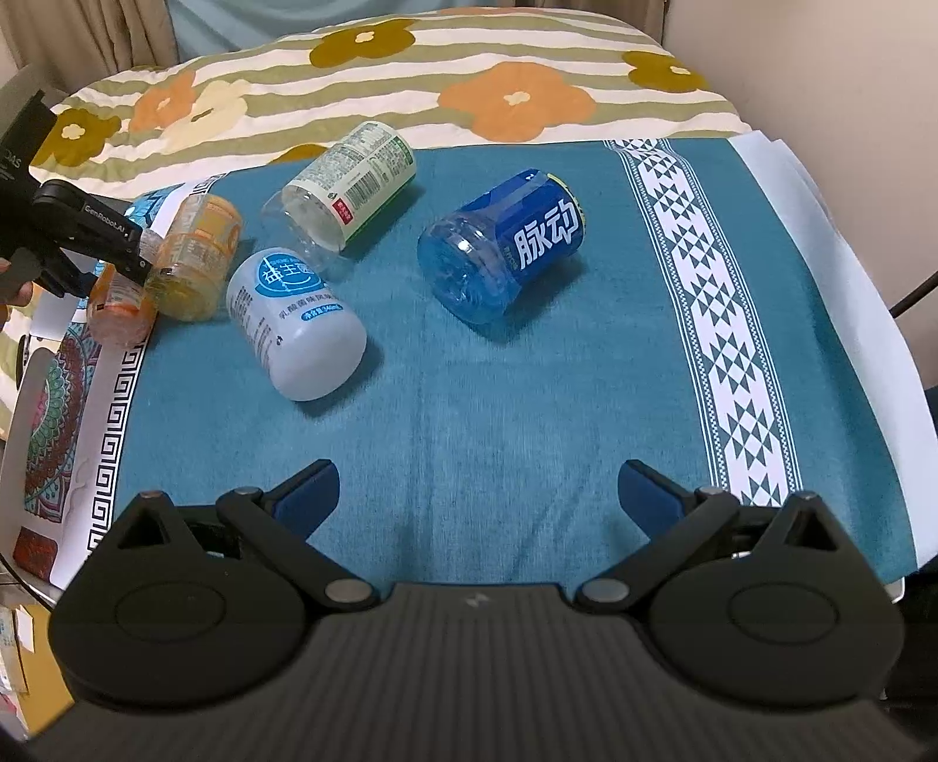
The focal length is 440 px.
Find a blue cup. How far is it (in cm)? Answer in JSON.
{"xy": [503, 247], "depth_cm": 22.2}
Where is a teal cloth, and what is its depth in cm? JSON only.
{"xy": [527, 410], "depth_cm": 24.3}
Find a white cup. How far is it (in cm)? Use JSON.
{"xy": [292, 327], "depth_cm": 20.1}
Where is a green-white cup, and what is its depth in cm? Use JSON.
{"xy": [351, 175], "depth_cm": 26.1}
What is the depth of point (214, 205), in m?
0.27
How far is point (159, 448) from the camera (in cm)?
23.5
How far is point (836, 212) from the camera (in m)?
0.61
